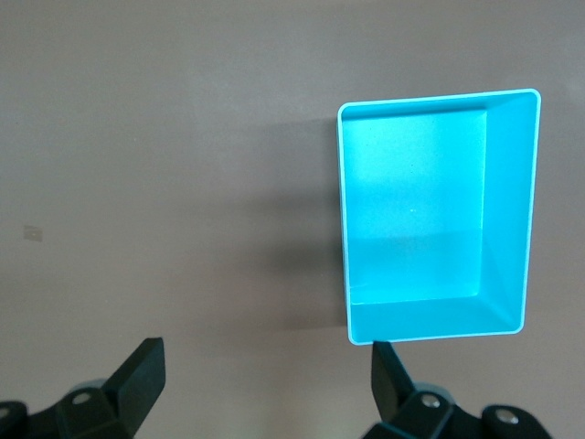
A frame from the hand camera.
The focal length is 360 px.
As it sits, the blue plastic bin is 3.7 in tall.
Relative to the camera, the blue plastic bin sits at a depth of 21.3 in.
